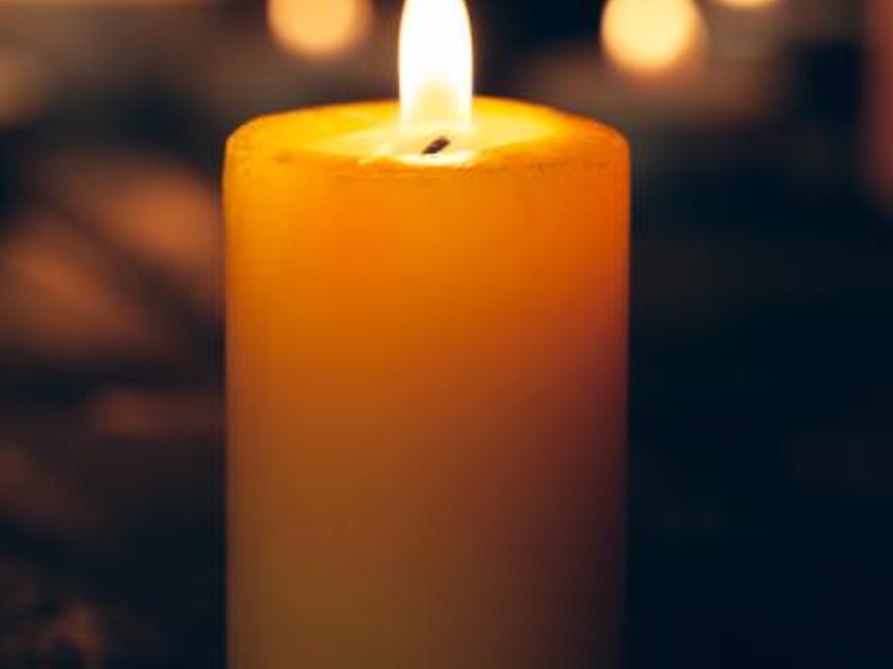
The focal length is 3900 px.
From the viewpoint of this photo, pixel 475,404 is 47 centimeters away.
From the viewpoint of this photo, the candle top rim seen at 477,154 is 47 centimeters away.
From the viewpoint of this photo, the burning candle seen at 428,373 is 47 centimeters away.
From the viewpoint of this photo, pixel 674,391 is 60 centimeters away.
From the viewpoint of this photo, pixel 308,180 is 47 centimeters away.
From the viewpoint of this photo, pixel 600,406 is 48 centimeters away.
